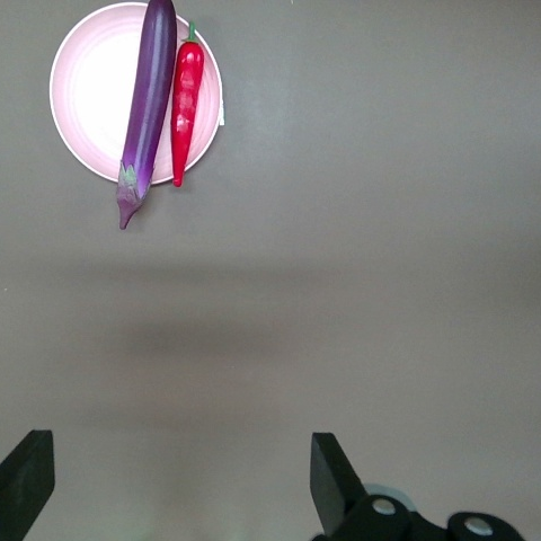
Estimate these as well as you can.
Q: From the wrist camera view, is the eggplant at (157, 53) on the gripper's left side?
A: yes
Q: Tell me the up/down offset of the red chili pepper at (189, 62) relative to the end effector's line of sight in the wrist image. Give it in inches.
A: 10.6 up
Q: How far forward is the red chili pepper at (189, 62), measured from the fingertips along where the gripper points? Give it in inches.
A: 13.4
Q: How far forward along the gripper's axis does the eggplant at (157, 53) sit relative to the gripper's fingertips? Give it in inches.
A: 12.2
